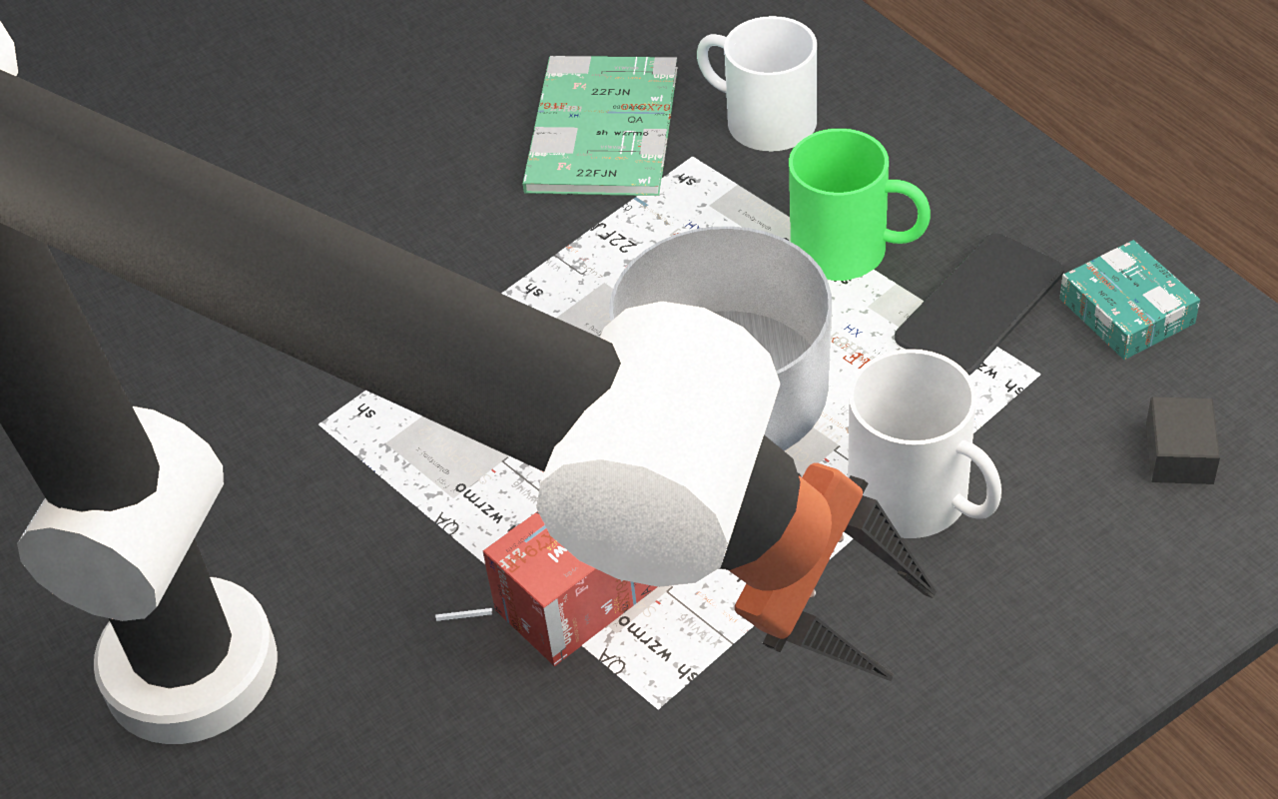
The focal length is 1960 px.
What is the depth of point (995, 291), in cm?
159.9
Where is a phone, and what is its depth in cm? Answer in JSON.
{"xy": [980, 302], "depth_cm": 159.2}
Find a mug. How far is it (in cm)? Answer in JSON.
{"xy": [918, 468], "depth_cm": 138.9}
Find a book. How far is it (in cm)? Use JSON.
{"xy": [602, 126], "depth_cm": 176.2}
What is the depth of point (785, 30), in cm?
173.5
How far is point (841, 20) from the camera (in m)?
1.858
